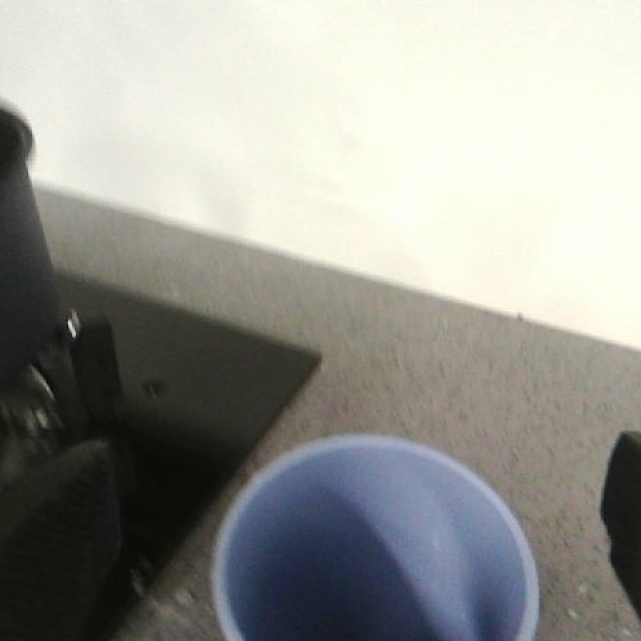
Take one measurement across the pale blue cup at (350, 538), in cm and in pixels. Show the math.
Physical span ~ 8.5 cm
Opposite edges: (219, 538), (525, 538)
Span in the image = 525 - 219 = 306 px
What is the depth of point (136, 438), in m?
0.341
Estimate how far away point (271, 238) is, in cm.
51.1
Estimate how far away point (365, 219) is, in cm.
47.1
